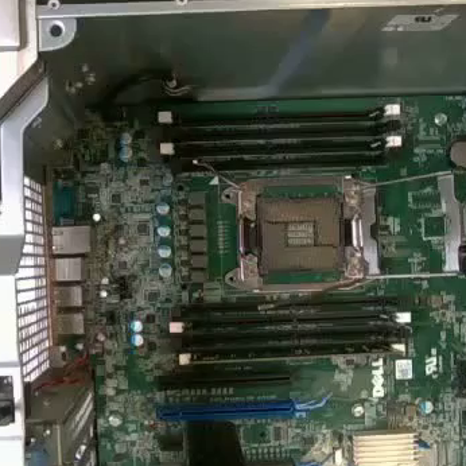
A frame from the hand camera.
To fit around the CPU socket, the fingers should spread 9cm.
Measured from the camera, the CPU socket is 35cm away.
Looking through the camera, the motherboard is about 35cm away.
